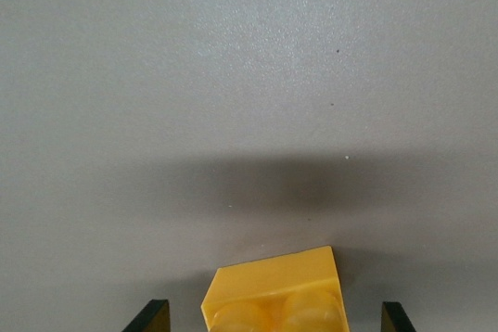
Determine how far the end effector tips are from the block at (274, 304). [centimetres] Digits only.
0.8
